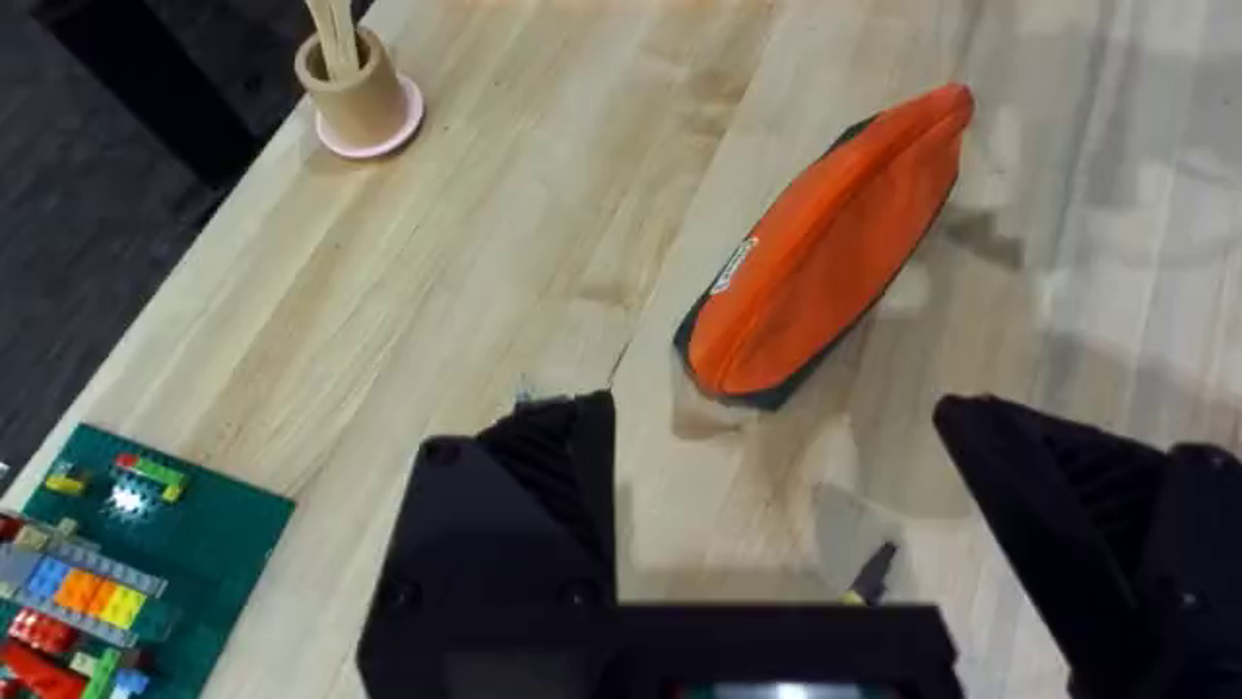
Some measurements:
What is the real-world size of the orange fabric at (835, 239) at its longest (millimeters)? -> approximately 227 millimeters
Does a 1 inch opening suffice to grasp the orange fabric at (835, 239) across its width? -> no
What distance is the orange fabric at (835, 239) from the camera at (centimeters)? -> approximately 37.0 centimeters
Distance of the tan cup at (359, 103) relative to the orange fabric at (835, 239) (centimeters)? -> approximately 32.3 centimeters
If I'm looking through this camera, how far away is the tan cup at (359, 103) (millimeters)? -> approximately 473 millimeters
